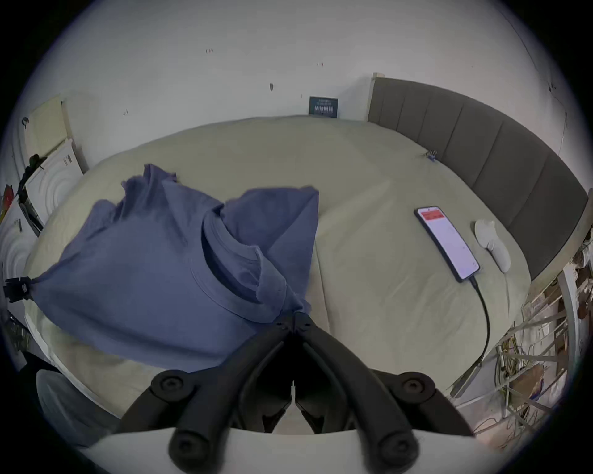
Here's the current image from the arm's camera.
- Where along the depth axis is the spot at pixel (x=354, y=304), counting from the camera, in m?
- approximately 0.18 m
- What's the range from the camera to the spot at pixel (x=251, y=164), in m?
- approximately 0.37 m
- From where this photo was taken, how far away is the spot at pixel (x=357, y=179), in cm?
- approximately 33 cm
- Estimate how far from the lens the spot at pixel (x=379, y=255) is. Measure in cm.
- approximately 22 cm
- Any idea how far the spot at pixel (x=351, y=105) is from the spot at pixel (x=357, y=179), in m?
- approximately 0.90 m
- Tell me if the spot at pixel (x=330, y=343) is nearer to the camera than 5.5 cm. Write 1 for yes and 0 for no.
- 0
